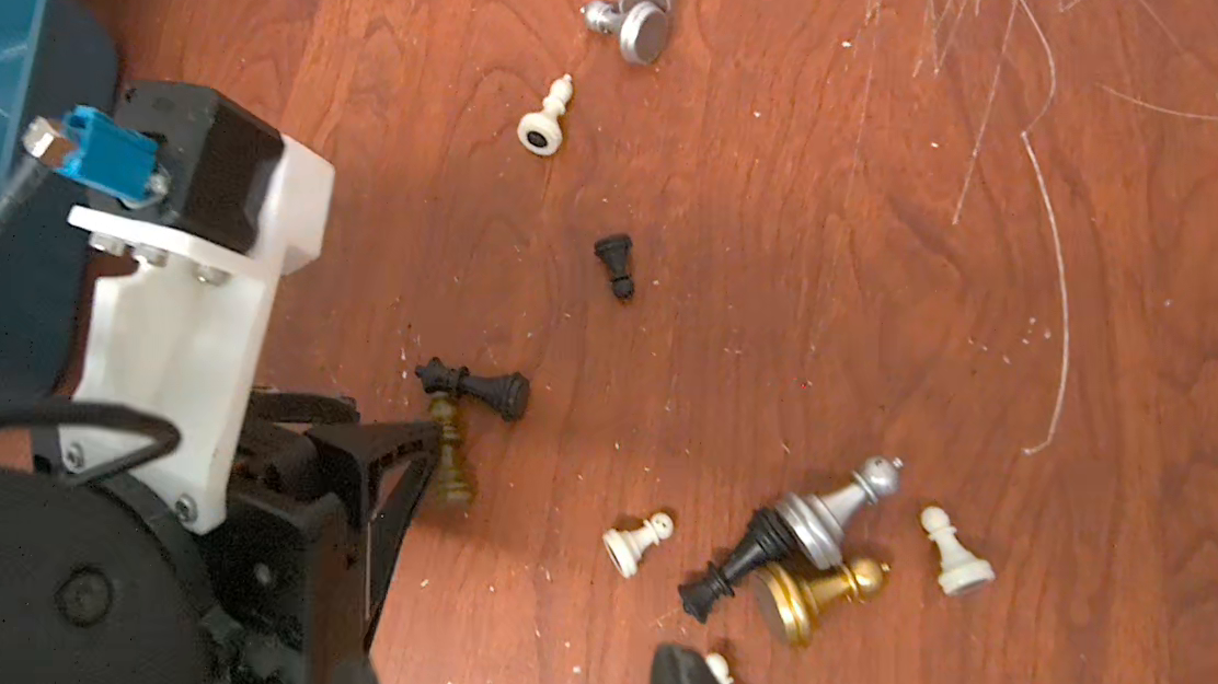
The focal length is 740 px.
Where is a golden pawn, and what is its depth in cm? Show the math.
Pixel: (455, 484)
Edges: (435, 397), (457, 503)
Size in pixels = sqrt((457 - 435)**2 + (503 - 397)**2) = 108 px
True size ~ 4.0 cm
Distance from the camera = focal length * true size / size in pixels = 740 * 4.0 / 108 = 27.4 cm
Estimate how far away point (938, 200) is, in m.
0.280
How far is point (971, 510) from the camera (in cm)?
24.4
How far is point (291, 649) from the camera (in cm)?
17.2
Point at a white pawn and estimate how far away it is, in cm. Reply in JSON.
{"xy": [966, 570], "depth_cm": 22.7}
